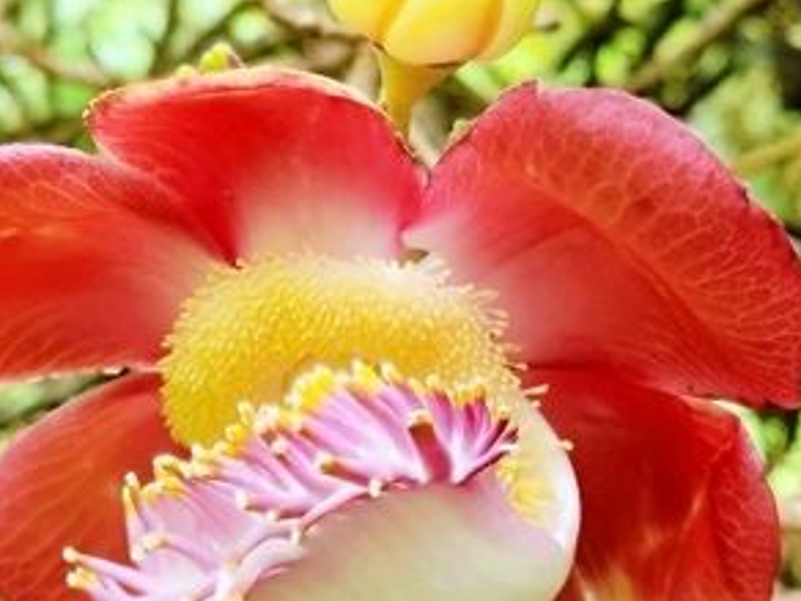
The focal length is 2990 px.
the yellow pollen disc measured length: 3.1 centimeters
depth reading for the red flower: 26.1 centimeters
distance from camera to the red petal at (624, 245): 26.5 centimeters
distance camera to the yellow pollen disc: 27.8 centimeters
